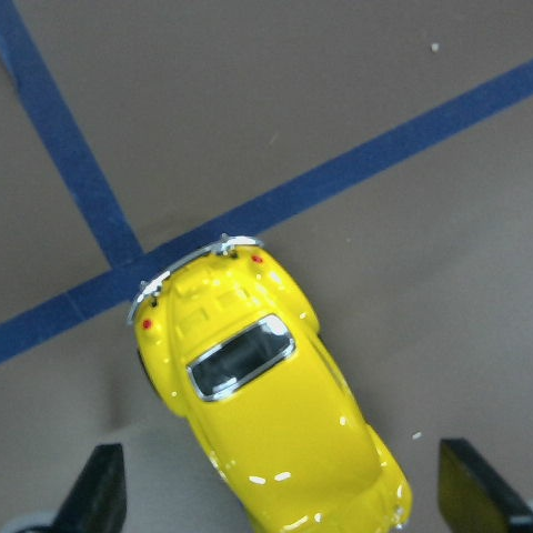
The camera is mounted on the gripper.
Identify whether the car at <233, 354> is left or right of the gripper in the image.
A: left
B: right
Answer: A
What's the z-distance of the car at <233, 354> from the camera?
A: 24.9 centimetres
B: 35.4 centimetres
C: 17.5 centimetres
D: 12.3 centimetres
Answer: D
